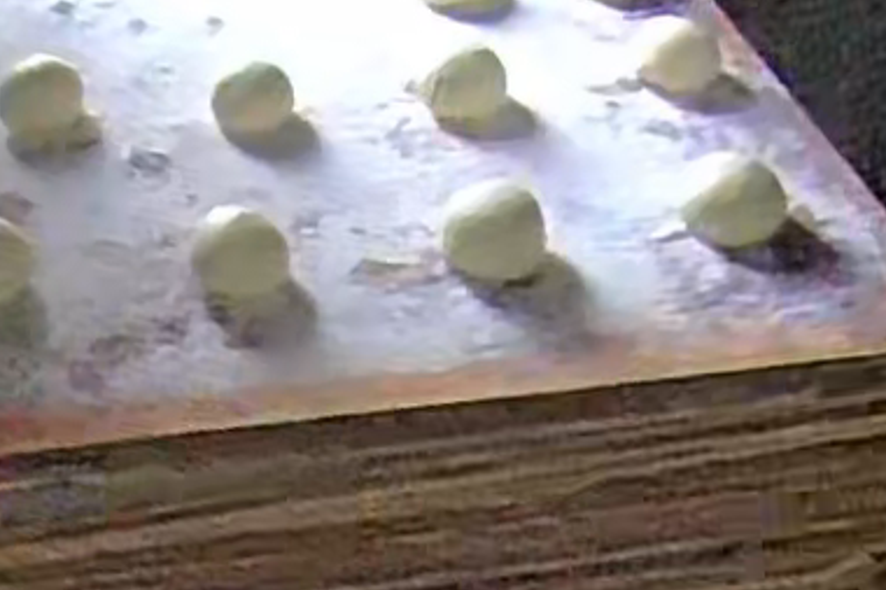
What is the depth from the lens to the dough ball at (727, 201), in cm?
44.5
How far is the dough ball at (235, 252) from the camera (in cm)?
43.6
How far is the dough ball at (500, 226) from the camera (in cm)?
44.5
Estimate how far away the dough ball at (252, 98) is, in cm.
52.2
